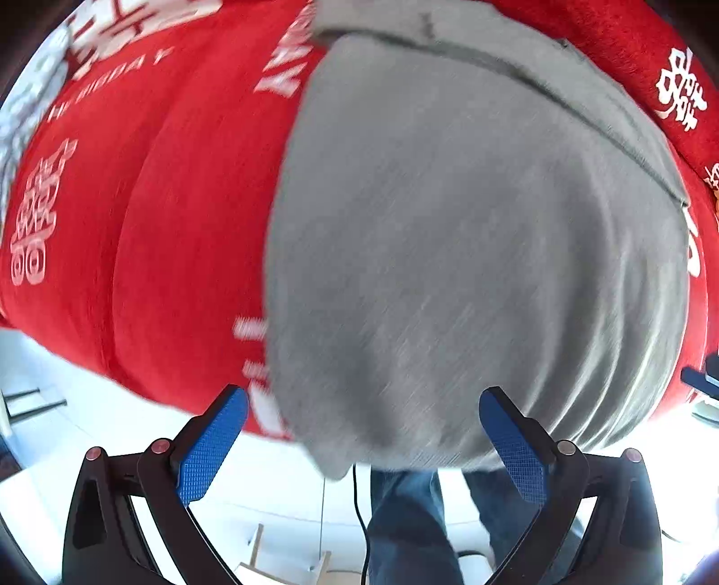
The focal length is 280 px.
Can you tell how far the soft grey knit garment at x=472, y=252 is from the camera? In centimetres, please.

14.4cm

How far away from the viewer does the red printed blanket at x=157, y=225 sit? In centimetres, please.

16.7cm

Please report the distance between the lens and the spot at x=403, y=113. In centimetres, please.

14.1cm

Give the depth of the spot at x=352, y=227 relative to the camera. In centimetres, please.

14.4cm

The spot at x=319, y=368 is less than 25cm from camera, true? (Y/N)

Y

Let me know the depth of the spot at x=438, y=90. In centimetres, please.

13.9cm

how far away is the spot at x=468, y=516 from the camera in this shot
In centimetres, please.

83.0cm

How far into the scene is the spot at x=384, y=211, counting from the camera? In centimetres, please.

14.2cm

